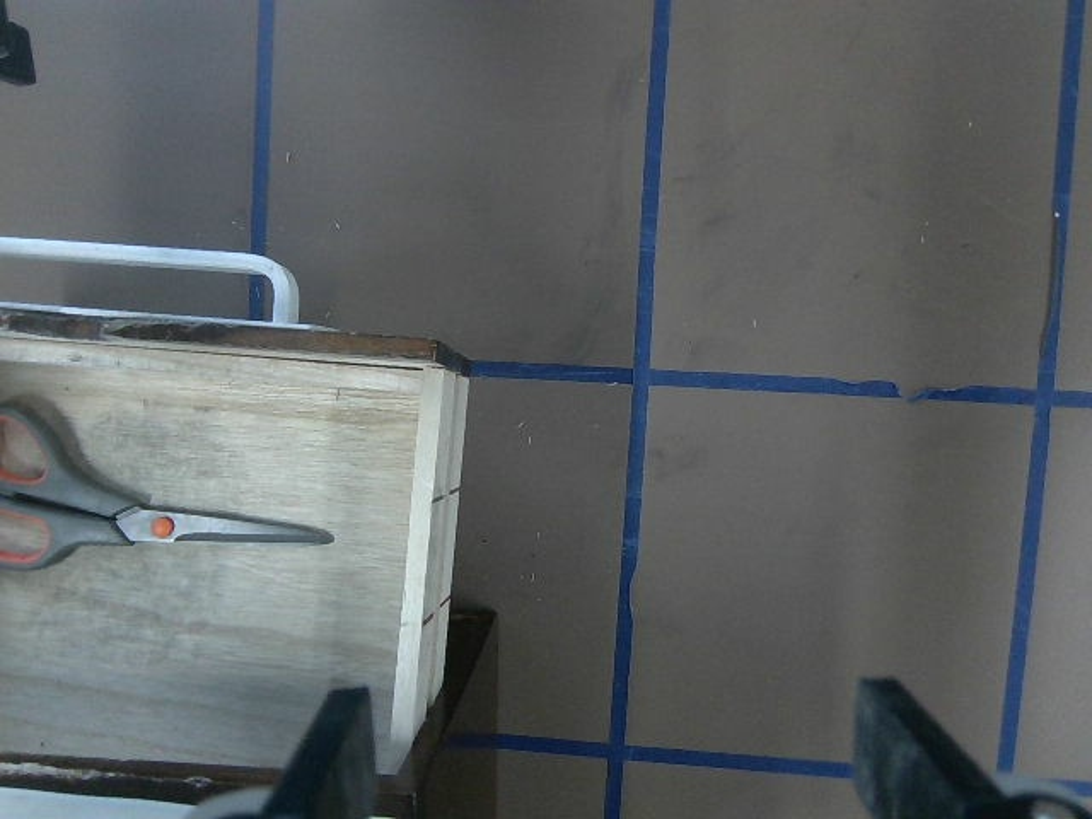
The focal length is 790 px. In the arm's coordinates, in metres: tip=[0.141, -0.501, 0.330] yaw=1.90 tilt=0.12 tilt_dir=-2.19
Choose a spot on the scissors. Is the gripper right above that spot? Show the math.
Scissors: pixel (58, 511)
Spot straight below the gripper: (611, 501)
Offset right in the image ~ -0.267 m
Offset up in the image ~ 0.013 m
Image right, in the arm's axes = (cos(yaw), sin(yaw)) = (cos(1.90), sin(1.90)) = (-0.323, 0.946)
Image up, in the arm's axes = (-sin(yaw), cos(yaw)) = (-0.946, -0.323)
Move = offset right * image right + offset up * image up = -0.267 * (-0.323, 0.946) + 0.013 * (-0.946, -0.323) = (0.074, -0.257) m
Target = tip + move = (0.141, -0.501) + (0.074, -0.257) = (0.215, -0.758) m
Distance to move = sqrt(0.074**2 + (-0.257)**2) = 0.267 m
Lined up (within 0.02 m)? 0.267 >= 0.02, so no
